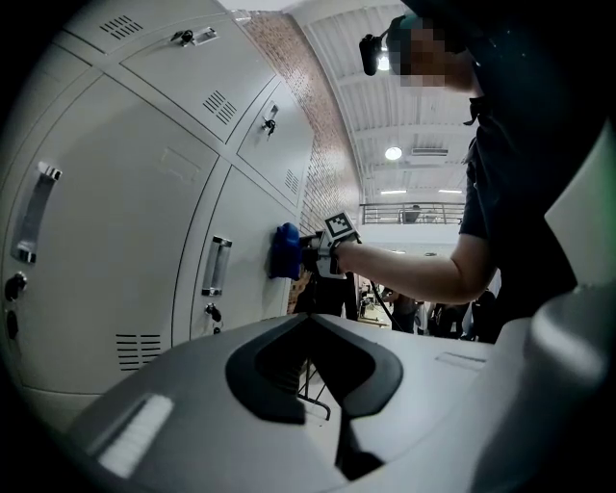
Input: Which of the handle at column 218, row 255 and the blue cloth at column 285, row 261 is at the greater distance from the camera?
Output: blue cloth
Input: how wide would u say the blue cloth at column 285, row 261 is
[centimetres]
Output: 7.5
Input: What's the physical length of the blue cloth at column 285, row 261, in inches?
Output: 5.8
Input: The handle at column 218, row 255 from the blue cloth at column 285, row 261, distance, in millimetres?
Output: 171
